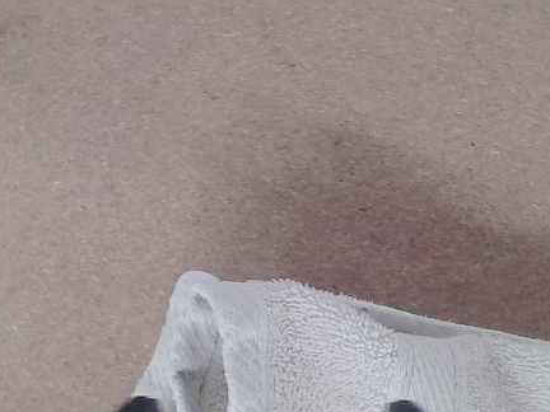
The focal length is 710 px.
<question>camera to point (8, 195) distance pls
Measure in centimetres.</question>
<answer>about 29.0 centimetres</answer>
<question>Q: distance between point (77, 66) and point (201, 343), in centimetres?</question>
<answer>about 15.4 centimetres</answer>
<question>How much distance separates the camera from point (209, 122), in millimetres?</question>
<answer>about 283 millimetres</answer>
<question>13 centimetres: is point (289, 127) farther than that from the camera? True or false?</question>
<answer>true</answer>
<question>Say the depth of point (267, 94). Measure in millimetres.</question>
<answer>about 283 millimetres</answer>
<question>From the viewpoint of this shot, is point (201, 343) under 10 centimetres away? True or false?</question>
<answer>false</answer>
